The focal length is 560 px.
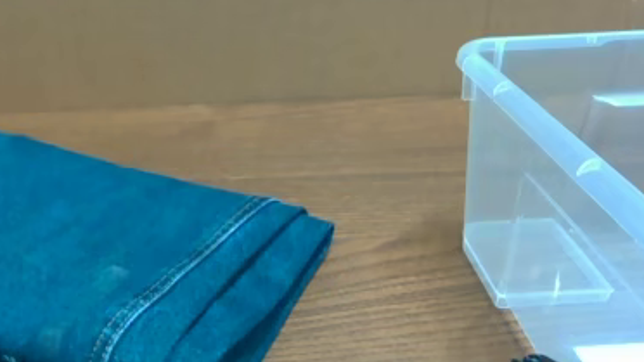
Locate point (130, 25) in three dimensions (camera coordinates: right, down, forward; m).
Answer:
(-0.200, -0.163, 0.566)

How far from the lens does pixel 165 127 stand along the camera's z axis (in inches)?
22.21

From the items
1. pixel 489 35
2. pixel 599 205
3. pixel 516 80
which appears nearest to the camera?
pixel 599 205

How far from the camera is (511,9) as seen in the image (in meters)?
0.61

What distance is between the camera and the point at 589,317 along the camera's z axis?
10.17 inches

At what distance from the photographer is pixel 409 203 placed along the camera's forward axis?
450 millimetres

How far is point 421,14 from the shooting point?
597 mm

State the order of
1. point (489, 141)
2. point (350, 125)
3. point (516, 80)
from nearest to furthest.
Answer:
point (489, 141) < point (516, 80) < point (350, 125)

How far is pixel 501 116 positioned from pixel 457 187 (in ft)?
0.59

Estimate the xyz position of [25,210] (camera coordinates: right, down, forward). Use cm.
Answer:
(-18.3, 1.8, 32.6)

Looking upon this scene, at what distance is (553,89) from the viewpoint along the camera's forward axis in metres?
0.37

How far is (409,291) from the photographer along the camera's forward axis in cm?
36.3

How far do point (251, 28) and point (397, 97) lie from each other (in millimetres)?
176

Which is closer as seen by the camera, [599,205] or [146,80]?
[599,205]

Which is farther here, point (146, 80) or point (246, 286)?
point (146, 80)

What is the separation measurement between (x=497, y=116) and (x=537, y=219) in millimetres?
56

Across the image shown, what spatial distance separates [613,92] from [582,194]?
0.17 meters

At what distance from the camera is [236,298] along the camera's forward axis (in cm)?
28.7

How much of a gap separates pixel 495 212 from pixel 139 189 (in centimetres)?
22.1

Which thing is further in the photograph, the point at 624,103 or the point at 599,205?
the point at 624,103

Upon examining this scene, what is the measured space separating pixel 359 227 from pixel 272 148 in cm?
14.6

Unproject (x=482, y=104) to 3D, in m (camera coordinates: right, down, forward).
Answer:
(0.087, -0.042, 0.325)

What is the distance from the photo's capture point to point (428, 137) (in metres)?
0.55
